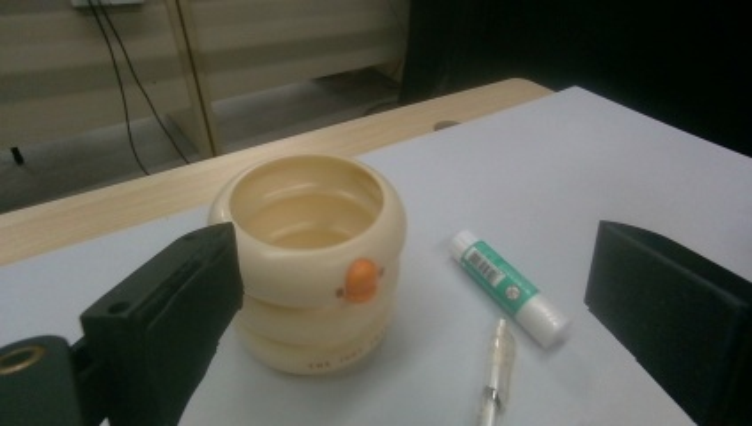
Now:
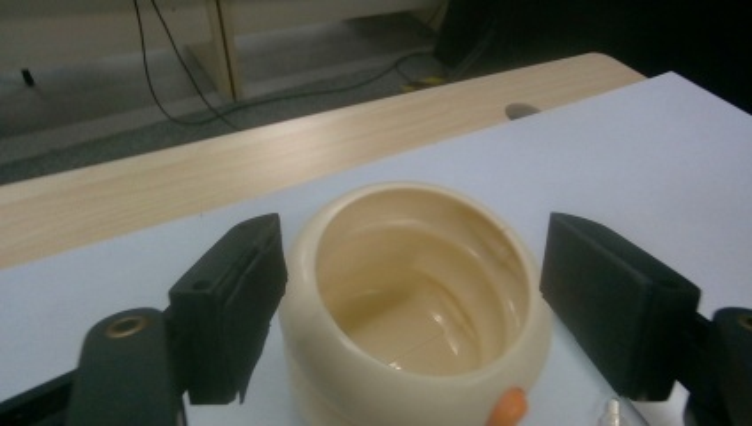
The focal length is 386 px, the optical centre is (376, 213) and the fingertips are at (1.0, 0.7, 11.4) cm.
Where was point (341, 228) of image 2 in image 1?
[253, 193]
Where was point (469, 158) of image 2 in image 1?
[394, 161]
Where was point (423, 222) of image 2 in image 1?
[320, 183]
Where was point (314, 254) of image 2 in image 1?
[227, 202]
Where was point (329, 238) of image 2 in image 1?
[242, 198]
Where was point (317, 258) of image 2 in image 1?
[230, 204]
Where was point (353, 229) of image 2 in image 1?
[265, 194]
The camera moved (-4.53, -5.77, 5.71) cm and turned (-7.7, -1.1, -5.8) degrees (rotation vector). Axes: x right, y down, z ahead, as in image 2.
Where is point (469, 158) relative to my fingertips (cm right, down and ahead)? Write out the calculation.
Match in image 1: (394, 161)
Lens distortion: small
With the camera's turn undone = (394, 161) rotated by (7.7, 1.1, 5.8) degrees = (410, 109)
Shift in x = 410 − 469 = -59 px
Pixels from centre = 410 − 376 = 34 px
Depth = (focal length × move right − pixels from centre × move ahead) ÷ shift = (386 × (-4.53) − 34 × 5.71) ÷ (-59) = (-1748.58 − 194.14) ÷ (-59) = -1942.72 ÷ (-59) = 32.9 cm
Right of the camera = (x − centre x) × depth ÷ focal length = (469 − 376) × 32.9 ÷ 386 = 7.9 cm
Down from the camera = (y − centre y) × depth ÷ focal length = (158 − 213) × 32.9 ÷ 386 = -4.7 cm
From the fingertips = (right, down, depth) − fingertips = (7.9, -4.7, 32.9) − (1.0, 0.7, 11.4) = (6.9, -5.4, 21.5) cm
Would closing now pinch that exact spot? no
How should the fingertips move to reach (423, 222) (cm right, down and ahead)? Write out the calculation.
Match in image 1: (320, 183)
Lens distortion: small
With the camera's turn undone = (320, 183) rotated by (7.7, 1.1, 5.8) degrees = (332, 125)
Shift in y = 125 − 222 = -97 px
Pixels from centre = 125 − 213 = -88 px
Depth = (focal length × move down − pixels from centre × move ahead) ÷ shift = (386 × (-5.77) − (-88) × 5.71) ÷ (-97) = (-2227.22 − (-502.48)) ÷ (-97) = -1724.74 ÷ (-97) = 17.8 cm
Right of the camera = (x − centre x) × depth ÷ focal length = (423 − 376) × 17.8 ÷ 386 = 2.2 cm
Down from the camera = (y − centre y) × depth ÷ focal length = (222 − 213) × 17.8 ÷ 386 = 0.4 cm
From the fingertips = (right, down, depth) − fingertips = (2.2, 0.4, 17.8) − (1.0, 0.7, 11.4) = (1.2, -0.3, 6.4) cm
Would closing now pinch that exact spot? no
